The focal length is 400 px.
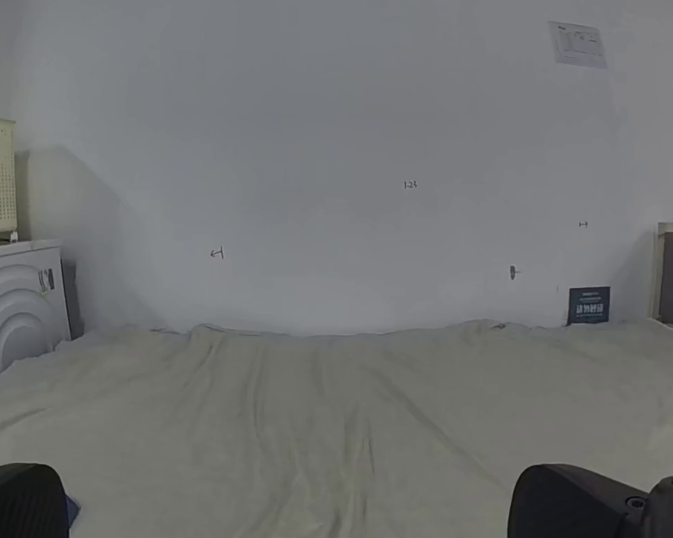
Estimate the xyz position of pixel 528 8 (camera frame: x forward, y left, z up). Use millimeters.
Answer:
(1108, -706, 903)

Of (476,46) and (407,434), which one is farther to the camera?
(476,46)

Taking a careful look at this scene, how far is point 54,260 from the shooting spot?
1.164 m

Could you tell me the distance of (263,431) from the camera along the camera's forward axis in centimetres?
61.8

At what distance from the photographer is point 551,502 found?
7.1 centimetres

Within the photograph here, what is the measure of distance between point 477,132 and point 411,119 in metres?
0.218

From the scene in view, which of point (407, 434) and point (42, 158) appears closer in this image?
point (407, 434)

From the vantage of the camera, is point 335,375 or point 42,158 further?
point 42,158

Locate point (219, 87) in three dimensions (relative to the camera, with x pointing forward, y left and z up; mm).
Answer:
(1206, 381, 616)

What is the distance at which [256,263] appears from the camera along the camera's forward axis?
4.180 feet

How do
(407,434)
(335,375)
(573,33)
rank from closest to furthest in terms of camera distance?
1. (407,434)
2. (335,375)
3. (573,33)

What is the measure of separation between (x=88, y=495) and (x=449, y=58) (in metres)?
1.432

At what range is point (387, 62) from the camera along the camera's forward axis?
116.7 cm

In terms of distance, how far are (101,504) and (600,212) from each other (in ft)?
5.026

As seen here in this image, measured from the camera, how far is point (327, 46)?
1168 millimetres

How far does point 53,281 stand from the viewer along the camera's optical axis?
3.780ft

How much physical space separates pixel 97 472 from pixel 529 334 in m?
1.113

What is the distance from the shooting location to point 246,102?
120.8 cm

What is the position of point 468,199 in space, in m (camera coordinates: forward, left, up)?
(1.209, -0.420, 0.217)

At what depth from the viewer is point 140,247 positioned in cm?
130.0

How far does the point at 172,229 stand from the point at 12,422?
0.861 meters

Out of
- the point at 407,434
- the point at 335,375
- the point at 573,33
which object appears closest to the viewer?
the point at 407,434

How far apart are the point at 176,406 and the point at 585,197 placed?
1353 mm
